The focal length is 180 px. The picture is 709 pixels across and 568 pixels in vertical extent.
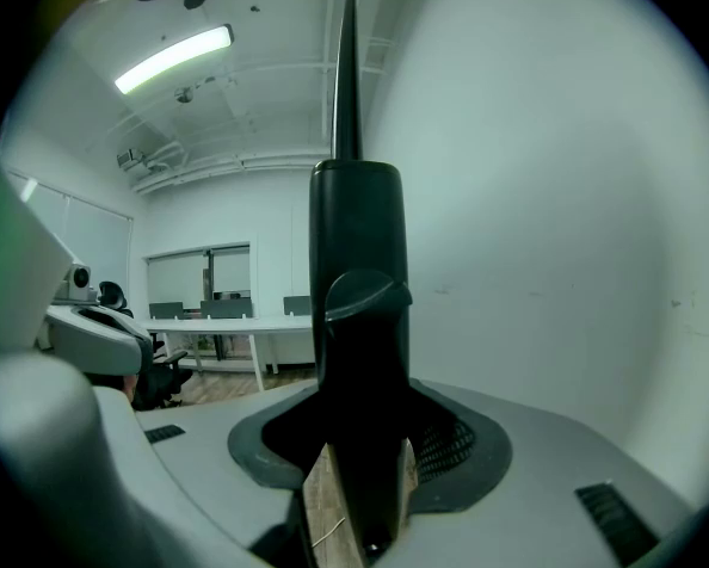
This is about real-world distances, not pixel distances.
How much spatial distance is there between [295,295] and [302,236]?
789 mm

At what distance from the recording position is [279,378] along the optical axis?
6.600ft

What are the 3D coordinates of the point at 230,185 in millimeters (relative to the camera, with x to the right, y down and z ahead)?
(-1840, -1455, 2223)

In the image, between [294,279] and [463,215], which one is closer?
[463,215]

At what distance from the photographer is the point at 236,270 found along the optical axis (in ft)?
7.780

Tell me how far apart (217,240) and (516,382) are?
317.0 cm

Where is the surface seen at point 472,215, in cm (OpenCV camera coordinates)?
(39.7, -23.8, 52.3)

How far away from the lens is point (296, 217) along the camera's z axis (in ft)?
7.726

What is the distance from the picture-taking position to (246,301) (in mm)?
2177

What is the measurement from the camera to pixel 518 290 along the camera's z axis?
14.47 inches

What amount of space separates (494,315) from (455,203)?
43.5 cm

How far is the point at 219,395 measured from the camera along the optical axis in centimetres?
153.0

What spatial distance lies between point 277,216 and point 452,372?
2.583 meters

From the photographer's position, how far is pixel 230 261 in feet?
7.754

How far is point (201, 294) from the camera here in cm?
229.9

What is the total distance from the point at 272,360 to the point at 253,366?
373 mm

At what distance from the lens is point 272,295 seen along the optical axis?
7.518ft

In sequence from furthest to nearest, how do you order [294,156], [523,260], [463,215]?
[294,156] → [463,215] → [523,260]

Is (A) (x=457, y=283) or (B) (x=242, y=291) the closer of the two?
(A) (x=457, y=283)

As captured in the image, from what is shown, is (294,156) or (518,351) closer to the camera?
(518,351)

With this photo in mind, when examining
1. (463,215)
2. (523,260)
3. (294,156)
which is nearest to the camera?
(523,260)

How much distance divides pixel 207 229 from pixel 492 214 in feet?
10.445

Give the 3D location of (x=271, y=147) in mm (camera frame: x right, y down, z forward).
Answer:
(-1080, -1744, 1902)
